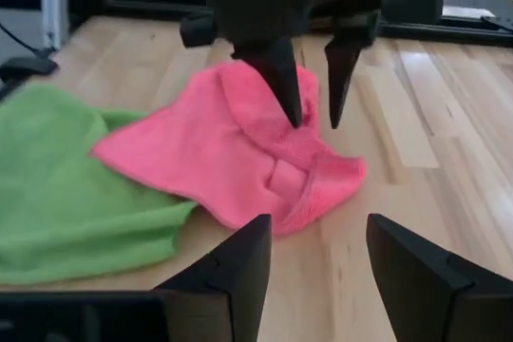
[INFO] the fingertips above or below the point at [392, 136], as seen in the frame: below
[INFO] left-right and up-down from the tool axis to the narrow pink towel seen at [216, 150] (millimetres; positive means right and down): -87, 28
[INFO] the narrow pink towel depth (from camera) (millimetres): 293
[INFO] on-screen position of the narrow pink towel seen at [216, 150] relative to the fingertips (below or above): above
